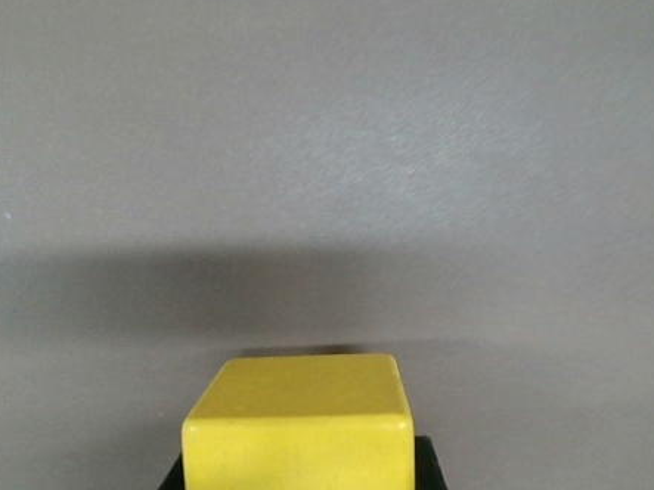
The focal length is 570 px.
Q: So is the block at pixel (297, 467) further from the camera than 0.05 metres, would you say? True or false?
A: true
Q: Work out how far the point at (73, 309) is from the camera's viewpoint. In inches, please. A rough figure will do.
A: 8 inches
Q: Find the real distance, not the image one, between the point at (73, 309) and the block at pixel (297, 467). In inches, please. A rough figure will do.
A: 4 inches
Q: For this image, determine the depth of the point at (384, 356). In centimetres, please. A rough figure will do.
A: 17 centimetres
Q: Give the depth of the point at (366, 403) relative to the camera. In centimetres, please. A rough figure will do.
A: 13 centimetres
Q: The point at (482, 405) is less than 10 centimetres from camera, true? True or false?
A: false
